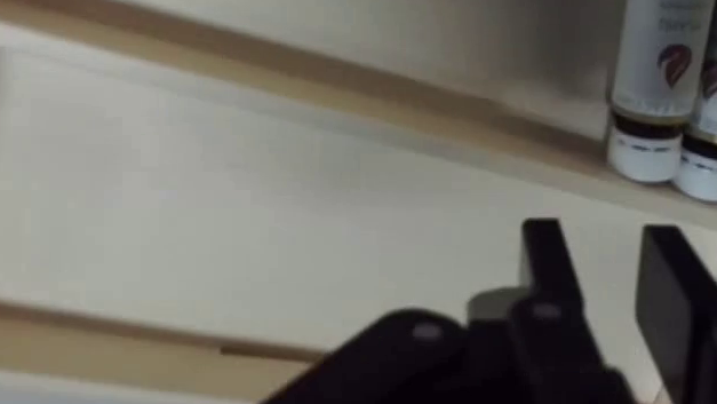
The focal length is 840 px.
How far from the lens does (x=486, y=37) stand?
232 mm

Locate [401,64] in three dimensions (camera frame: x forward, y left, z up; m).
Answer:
(0.232, -0.012, 0.038)

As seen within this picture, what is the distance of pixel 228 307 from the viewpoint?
255mm

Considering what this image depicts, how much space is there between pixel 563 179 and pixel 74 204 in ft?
0.439

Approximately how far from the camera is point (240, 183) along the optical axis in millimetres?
238

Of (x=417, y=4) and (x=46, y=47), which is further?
(x=417, y=4)

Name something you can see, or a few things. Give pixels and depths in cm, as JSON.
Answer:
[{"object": "divider", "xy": [269, 77], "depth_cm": 22.4}]

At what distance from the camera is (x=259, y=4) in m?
0.218

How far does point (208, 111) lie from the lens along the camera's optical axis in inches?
8.98

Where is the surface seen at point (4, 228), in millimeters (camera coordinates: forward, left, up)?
(234, 92, -7)

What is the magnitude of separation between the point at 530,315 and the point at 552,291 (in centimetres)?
1.0

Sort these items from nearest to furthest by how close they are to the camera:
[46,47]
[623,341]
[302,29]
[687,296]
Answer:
[687,296] < [46,47] < [302,29] < [623,341]

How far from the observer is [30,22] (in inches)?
8.01

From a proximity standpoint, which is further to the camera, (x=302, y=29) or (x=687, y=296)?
(x=302, y=29)

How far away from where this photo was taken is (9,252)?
0.237 metres

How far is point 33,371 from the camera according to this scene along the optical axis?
0.237 meters

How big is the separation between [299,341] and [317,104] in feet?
0.266

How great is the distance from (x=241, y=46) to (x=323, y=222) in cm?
5.7
